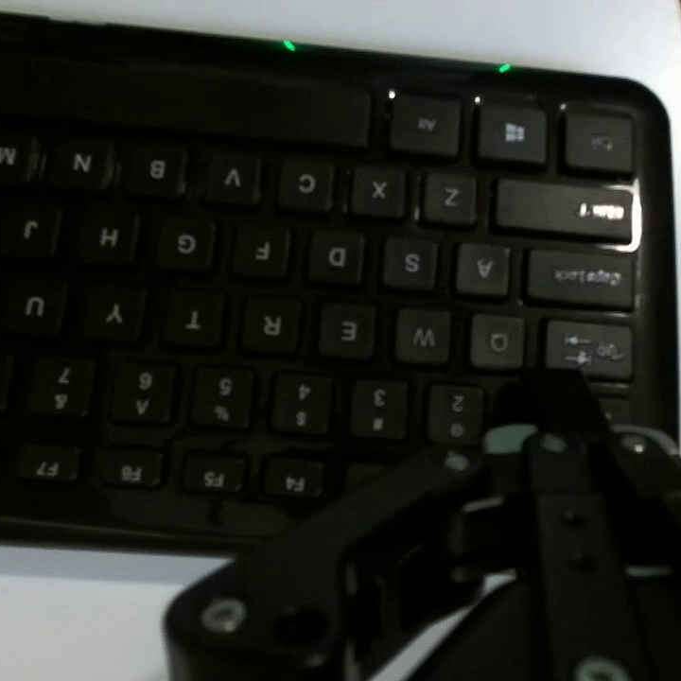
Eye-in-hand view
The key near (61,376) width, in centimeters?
Around 1.4 centimeters, I'd say.
